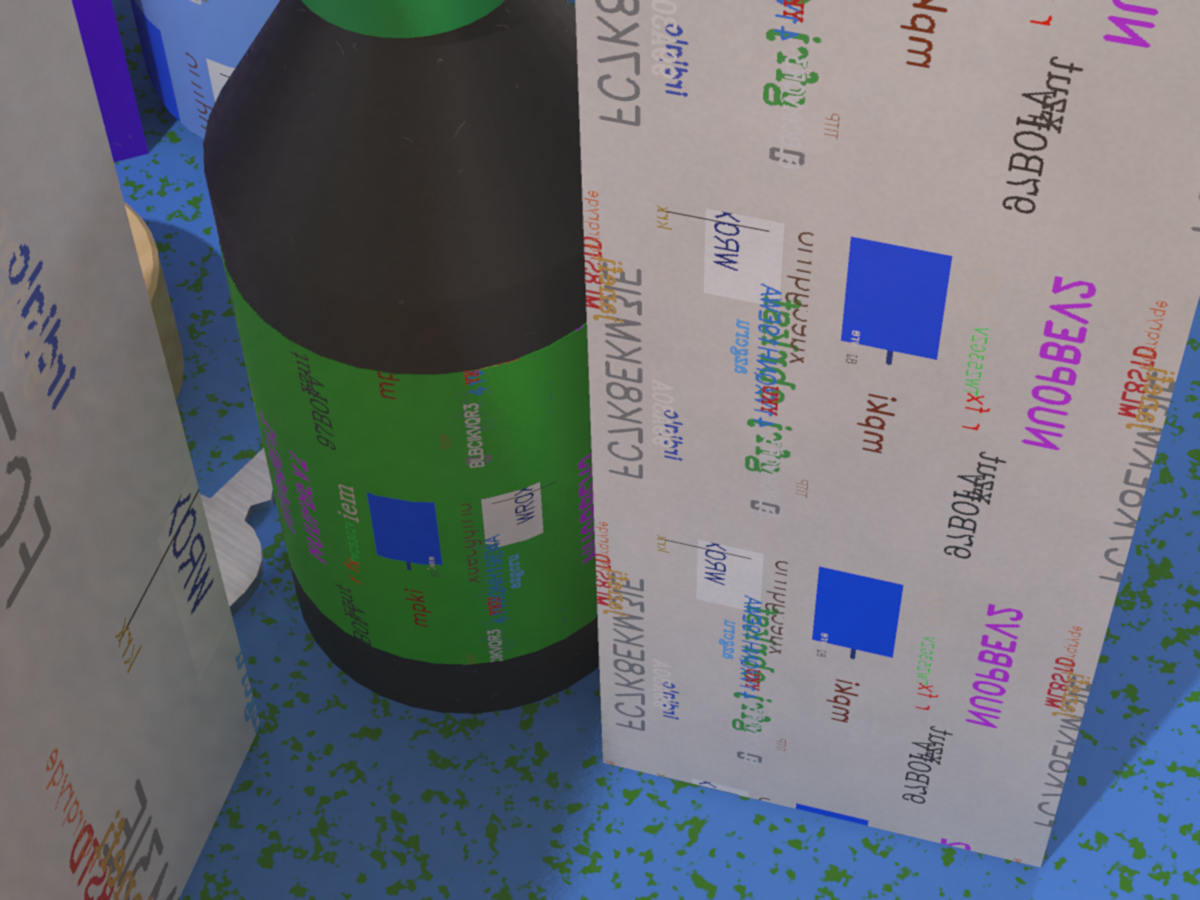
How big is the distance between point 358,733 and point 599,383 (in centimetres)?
10.5

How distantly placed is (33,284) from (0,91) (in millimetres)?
26

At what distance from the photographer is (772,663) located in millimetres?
334

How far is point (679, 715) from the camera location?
352 millimetres

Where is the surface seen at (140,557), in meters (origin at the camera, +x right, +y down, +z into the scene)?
(-0.061, 0.014, 0.310)

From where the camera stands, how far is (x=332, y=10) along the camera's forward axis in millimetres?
282

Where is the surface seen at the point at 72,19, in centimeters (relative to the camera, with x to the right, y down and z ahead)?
(-5.8, -4.7, 25.6)

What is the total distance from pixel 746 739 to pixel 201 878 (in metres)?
0.087

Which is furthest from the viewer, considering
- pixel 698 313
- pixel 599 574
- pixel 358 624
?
pixel 358 624

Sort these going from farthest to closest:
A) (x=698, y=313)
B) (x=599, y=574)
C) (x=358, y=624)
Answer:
(x=358, y=624) → (x=599, y=574) → (x=698, y=313)

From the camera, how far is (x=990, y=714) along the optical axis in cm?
32.8

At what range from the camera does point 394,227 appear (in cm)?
29.4

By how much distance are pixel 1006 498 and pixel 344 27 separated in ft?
0.326

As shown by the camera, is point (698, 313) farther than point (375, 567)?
No

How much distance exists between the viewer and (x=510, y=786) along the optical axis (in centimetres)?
36.9

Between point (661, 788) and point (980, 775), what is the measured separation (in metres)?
0.053

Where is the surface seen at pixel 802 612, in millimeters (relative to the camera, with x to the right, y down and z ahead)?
(28, 22, 321)

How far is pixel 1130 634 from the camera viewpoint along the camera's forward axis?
384 millimetres

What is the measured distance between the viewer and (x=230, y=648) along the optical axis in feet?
1.158

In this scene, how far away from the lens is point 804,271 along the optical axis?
26.7 centimetres

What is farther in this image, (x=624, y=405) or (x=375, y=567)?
(x=375, y=567)

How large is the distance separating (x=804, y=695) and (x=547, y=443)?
53mm
